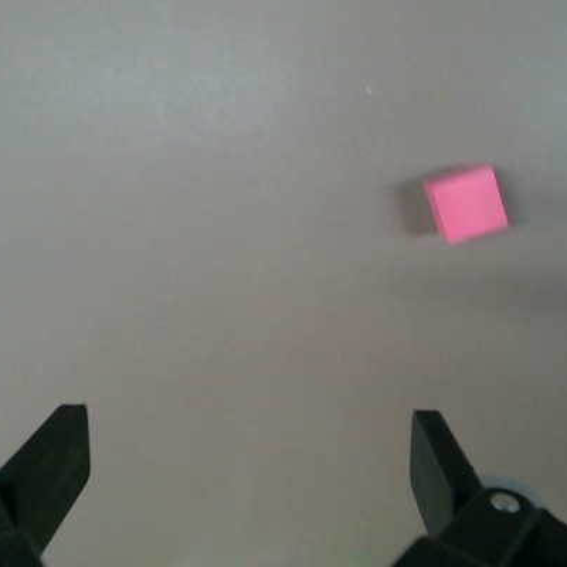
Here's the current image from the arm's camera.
<question>Fingertips to the red cube located at (465, 201): how far in inches? Leave out the unit.</question>
<answer>16</answer>
